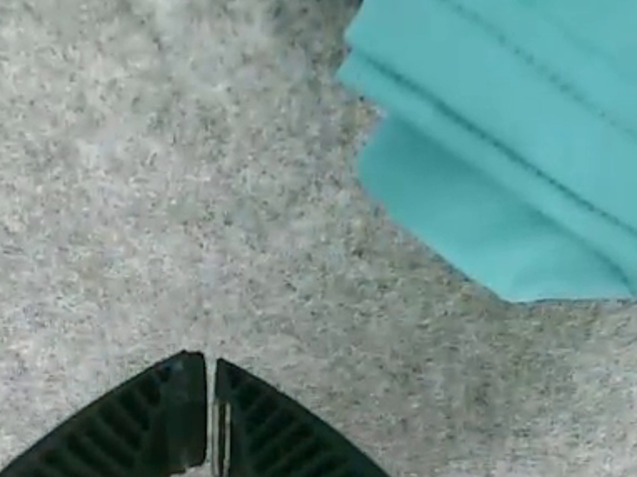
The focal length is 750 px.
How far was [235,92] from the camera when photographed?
0.16 metres

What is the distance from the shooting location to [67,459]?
0.10m

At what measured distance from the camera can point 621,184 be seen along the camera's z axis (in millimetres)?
118

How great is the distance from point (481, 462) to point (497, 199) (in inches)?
5.29

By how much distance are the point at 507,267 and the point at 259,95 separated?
0.06 metres

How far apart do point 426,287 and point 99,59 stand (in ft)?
0.32

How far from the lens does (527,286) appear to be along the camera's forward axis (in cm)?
13.4

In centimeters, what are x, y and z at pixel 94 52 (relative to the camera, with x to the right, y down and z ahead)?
(-4.6, -3.8, 15.2)

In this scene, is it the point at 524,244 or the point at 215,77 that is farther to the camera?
the point at 215,77

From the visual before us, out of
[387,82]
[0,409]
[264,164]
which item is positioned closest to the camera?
[387,82]

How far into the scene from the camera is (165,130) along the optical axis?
16.4cm

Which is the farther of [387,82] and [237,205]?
[237,205]

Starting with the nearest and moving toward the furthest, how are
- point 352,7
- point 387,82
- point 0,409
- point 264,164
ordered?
point 387,82
point 352,7
point 264,164
point 0,409

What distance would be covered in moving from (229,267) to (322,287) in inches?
0.96

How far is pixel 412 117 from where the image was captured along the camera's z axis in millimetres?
111

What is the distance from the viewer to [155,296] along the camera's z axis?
0.19 meters

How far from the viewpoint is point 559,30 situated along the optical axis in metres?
0.11

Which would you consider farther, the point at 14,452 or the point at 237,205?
the point at 14,452

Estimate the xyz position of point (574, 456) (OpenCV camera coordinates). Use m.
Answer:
(0.076, 0.065, 0.231)

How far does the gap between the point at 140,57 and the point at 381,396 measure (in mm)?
117

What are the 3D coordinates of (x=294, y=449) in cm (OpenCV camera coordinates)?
(-0.3, 3.0, 10.8)

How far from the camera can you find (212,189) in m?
0.17

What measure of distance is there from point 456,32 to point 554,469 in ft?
0.56
